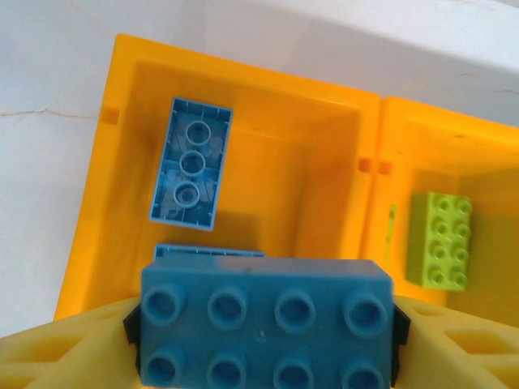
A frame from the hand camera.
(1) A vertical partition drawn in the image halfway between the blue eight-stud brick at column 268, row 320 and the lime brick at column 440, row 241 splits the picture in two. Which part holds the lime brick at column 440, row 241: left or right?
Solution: Right.
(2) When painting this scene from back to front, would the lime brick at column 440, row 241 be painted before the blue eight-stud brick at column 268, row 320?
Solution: Yes.
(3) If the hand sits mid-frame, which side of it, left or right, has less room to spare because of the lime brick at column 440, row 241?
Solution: Right.
